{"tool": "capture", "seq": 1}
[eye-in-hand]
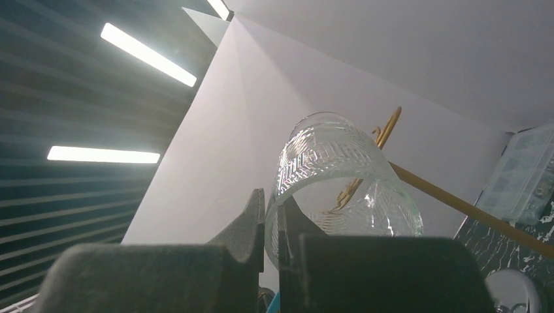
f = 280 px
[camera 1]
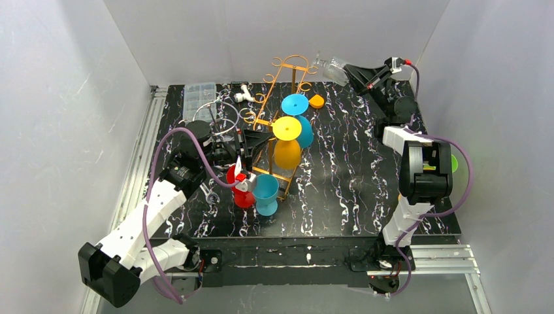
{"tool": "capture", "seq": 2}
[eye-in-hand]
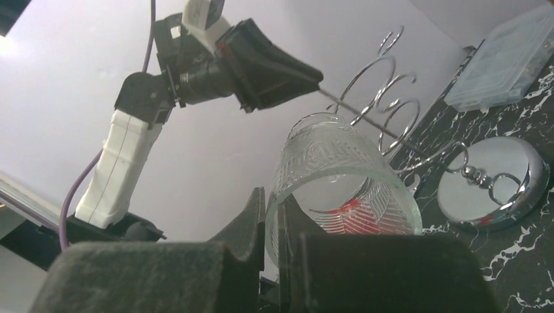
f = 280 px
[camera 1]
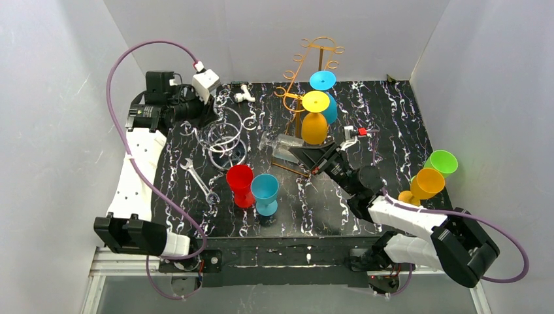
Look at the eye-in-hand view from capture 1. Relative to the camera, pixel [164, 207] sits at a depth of 1.1 m.
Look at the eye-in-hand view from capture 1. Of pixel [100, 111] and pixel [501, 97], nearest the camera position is pixel [501, 97].
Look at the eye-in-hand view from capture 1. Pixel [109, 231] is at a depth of 3.1 m.
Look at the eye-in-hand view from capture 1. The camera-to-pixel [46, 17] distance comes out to 1.6 m.
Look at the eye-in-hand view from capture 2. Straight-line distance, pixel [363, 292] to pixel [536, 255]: 0.4 m.
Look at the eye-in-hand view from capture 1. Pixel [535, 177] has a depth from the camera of 0.5 m.
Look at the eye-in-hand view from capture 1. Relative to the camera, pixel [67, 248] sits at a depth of 2.6 m.
